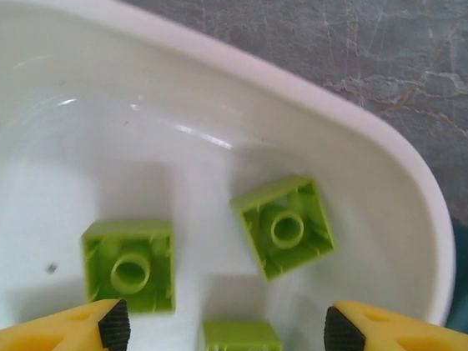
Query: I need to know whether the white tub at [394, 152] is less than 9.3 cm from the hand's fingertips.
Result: Yes.
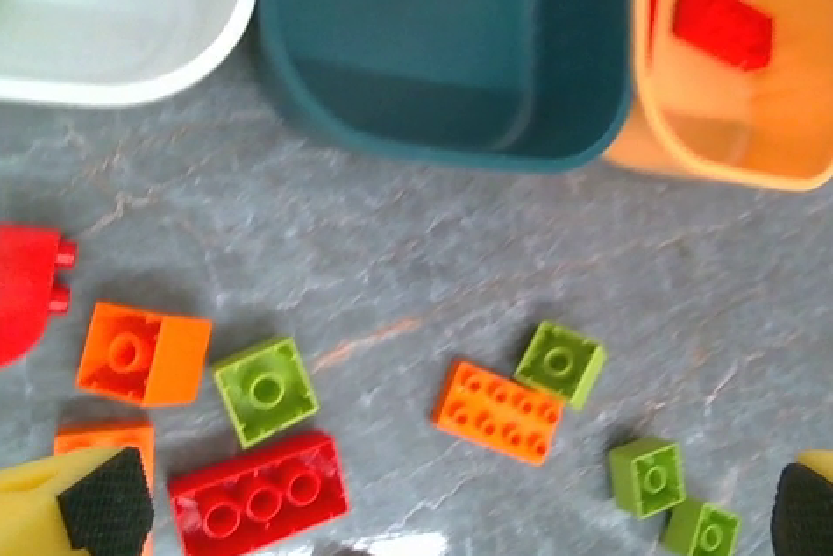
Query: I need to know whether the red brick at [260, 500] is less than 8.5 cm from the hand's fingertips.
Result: No.
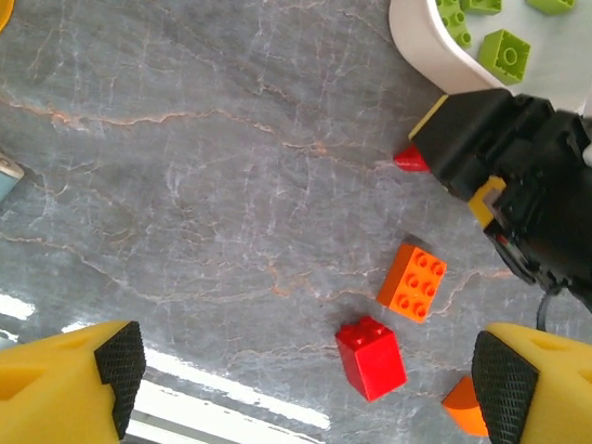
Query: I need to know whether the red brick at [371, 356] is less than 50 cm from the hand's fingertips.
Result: Yes.
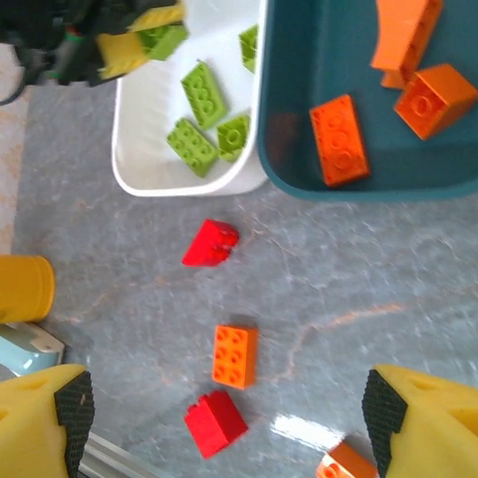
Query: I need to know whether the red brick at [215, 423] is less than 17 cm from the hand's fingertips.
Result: No.
